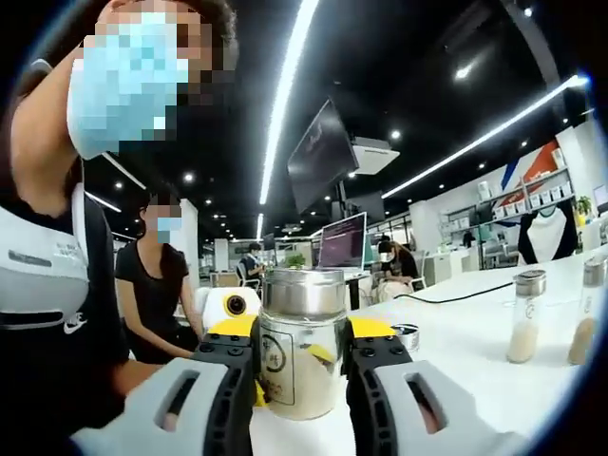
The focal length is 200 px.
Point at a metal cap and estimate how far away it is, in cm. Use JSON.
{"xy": [294, 292], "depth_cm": 8.6}
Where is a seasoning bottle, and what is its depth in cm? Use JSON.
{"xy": [302, 313], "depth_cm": 8.2}
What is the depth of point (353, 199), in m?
2.13
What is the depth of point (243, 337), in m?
0.08
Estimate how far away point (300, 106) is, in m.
2.55
